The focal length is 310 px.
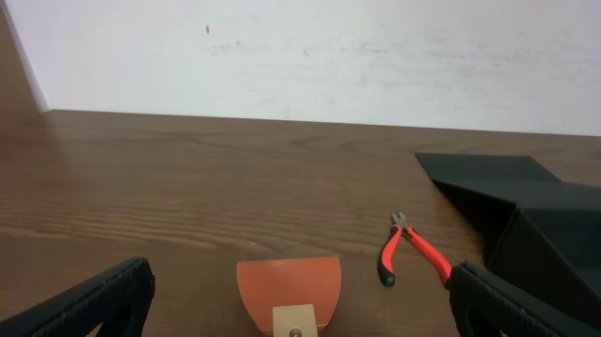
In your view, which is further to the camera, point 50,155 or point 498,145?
point 498,145

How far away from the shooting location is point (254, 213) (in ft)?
1.22

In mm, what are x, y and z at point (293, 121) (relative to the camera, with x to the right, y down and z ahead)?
(-13, -94, 612)

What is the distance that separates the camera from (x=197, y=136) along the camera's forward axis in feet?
1.80

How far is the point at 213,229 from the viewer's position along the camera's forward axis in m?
0.35

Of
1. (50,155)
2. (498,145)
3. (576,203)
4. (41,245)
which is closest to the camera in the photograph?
(576,203)

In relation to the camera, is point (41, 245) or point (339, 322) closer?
point (339, 322)

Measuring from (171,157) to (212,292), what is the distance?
27.4 cm

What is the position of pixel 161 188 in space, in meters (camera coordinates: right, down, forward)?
(-0.189, 0.027, 0.415)

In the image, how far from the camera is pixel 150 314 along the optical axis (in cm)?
25.9

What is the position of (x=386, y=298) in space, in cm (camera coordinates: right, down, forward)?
(7.8, 11.9, 27.6)

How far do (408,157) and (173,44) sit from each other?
463mm

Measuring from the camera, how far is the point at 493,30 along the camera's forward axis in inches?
19.67

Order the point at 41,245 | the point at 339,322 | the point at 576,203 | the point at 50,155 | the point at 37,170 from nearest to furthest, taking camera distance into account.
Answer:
the point at 339,322 → the point at 576,203 → the point at 41,245 → the point at 37,170 → the point at 50,155

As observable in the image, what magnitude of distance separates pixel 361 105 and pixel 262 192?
286mm

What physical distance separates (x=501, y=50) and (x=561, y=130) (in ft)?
0.70

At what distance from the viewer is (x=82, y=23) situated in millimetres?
553

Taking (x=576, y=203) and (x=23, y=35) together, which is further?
(x=23, y=35)

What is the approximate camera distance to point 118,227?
348mm

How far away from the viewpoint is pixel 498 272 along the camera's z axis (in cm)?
28.9

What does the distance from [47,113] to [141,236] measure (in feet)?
1.59

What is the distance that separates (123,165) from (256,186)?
211 millimetres

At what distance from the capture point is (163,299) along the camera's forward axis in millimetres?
271
